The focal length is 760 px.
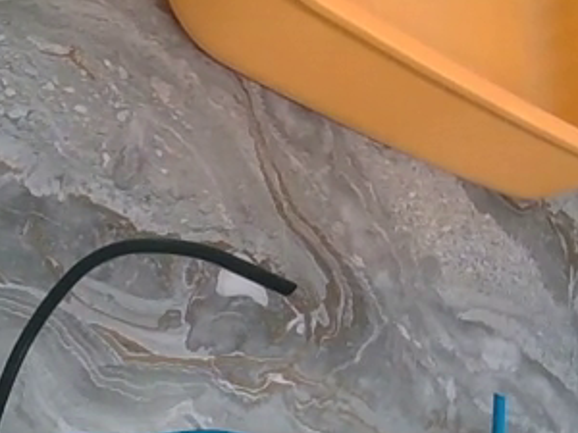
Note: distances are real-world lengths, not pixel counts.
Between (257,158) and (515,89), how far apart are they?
0.167 metres

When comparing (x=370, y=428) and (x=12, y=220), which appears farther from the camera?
(x=370, y=428)

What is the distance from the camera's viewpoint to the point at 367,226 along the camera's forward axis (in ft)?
1.035

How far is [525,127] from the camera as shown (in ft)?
0.917

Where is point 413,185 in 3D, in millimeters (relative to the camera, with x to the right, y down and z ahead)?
(53, -13, 340)

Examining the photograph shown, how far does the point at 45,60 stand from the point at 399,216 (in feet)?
0.525

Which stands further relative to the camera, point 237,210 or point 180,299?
point 237,210

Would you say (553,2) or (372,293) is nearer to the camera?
(372,293)

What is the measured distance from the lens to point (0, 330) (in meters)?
0.213

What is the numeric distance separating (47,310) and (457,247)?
19.1 centimetres

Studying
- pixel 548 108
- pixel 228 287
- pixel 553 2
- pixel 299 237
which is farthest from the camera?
pixel 553 2

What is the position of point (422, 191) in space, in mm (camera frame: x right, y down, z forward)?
(58, -11, 342)

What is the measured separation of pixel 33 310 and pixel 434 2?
255mm

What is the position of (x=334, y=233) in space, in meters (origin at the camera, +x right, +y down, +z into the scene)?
(0.017, 0.007, 0.304)

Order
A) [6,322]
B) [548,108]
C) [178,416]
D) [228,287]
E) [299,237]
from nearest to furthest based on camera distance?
1. [6,322]
2. [178,416]
3. [228,287]
4. [299,237]
5. [548,108]

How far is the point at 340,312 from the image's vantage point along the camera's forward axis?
0.293 meters

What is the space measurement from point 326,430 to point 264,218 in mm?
80

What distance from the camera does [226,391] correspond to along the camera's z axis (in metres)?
0.252

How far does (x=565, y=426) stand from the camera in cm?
35.0

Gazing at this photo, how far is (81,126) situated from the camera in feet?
0.823

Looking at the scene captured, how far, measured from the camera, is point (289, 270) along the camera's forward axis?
0.284 meters

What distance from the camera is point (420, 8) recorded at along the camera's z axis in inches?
14.75

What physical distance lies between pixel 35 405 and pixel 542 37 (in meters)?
0.322
